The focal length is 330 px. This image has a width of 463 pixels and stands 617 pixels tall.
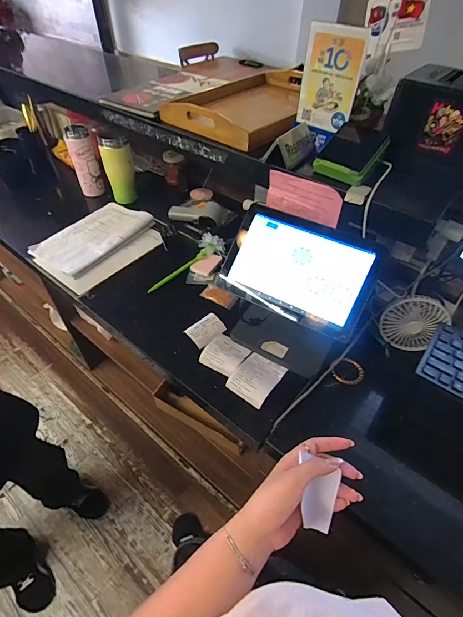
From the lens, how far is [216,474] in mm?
1262

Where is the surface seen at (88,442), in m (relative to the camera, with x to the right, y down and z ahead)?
(-0.611, 0.573, 1.414)

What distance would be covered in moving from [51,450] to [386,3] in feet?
4.485

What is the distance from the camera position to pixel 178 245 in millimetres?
905

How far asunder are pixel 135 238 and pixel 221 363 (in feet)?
1.586

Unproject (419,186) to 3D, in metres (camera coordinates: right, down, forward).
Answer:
(0.351, -0.227, 0.616)

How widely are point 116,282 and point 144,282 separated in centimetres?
6.9

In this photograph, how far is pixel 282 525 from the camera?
0.341 m

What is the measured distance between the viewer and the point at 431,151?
0.533 m

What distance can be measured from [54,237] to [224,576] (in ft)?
2.907

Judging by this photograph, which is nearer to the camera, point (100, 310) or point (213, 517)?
point (100, 310)

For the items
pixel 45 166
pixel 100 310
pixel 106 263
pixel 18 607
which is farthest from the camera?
pixel 45 166

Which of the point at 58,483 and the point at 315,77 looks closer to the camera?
the point at 315,77

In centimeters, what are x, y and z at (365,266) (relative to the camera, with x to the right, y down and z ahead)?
(21.1, -6.6, 52.0)

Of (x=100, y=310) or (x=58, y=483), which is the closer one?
(x=100, y=310)

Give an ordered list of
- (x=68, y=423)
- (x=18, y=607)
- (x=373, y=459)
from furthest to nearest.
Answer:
(x=68, y=423) > (x=18, y=607) > (x=373, y=459)

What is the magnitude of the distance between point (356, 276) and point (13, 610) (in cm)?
144.2

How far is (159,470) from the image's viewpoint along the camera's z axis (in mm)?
1340

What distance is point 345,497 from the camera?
37.4 cm

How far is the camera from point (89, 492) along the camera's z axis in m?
1.249

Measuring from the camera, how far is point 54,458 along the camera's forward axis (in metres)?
1.072

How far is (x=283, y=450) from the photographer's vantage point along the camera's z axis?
1.821 ft

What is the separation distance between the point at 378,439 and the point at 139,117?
2.802 feet
